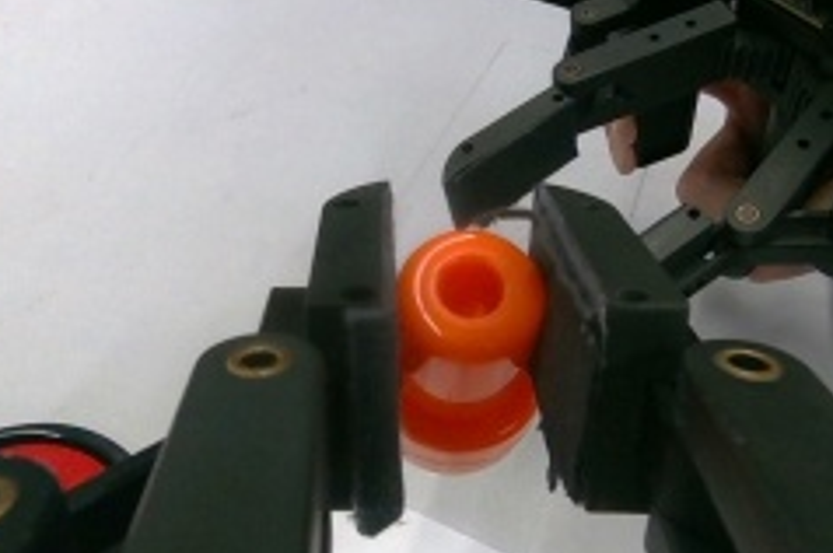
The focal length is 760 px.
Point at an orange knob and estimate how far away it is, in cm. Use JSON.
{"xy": [467, 278], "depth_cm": 10.2}
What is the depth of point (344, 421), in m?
0.083
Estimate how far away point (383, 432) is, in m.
0.084
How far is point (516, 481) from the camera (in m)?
0.239
